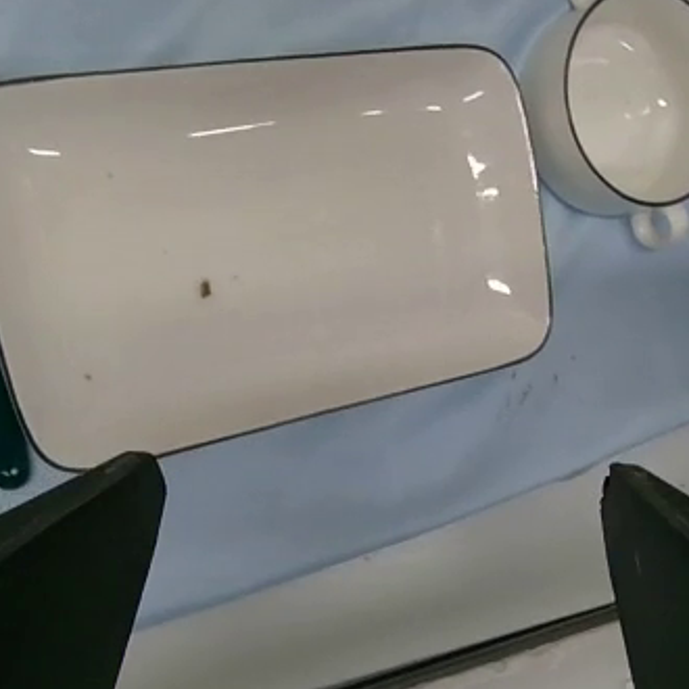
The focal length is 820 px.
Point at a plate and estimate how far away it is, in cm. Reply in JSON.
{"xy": [230, 249], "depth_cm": 36.1}
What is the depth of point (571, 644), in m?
0.466
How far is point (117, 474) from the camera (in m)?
0.132
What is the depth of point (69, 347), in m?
0.333
